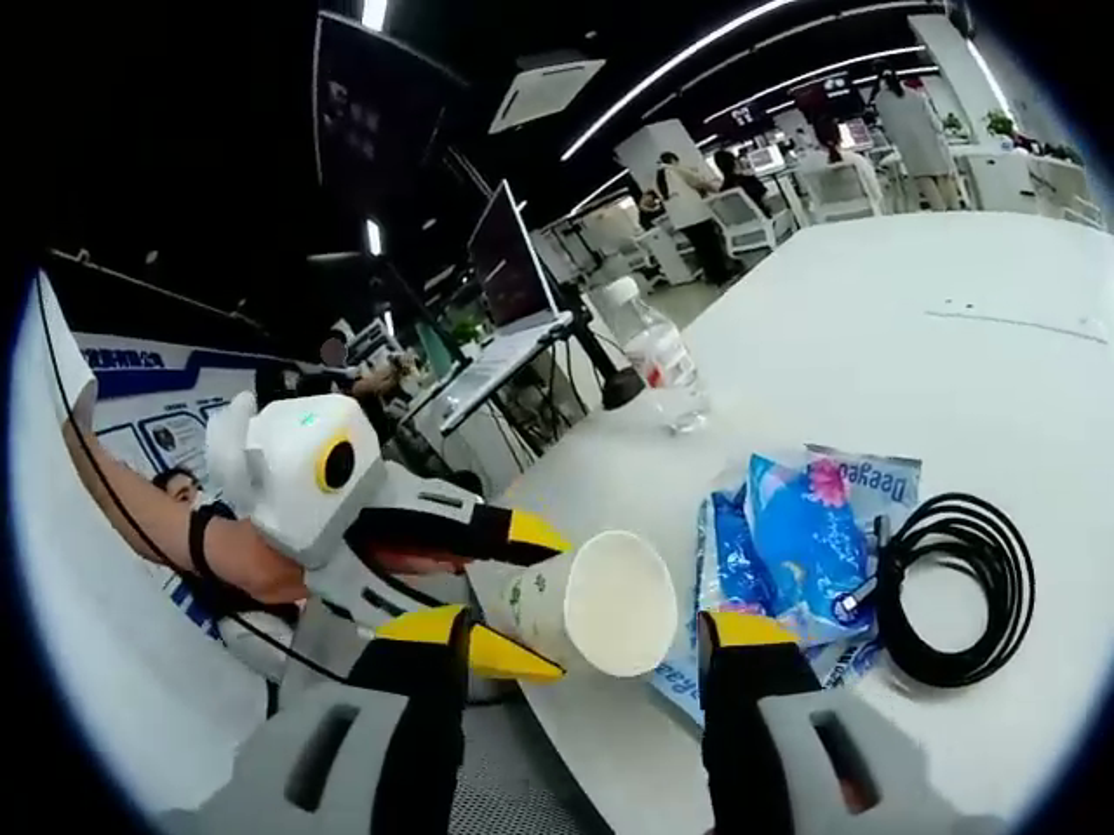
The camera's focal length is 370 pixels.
toward the bottle, the camera-relative depth direction for the white paper cup: farther
Vertical direction in the photo, the white paper cup to the bottle: up.
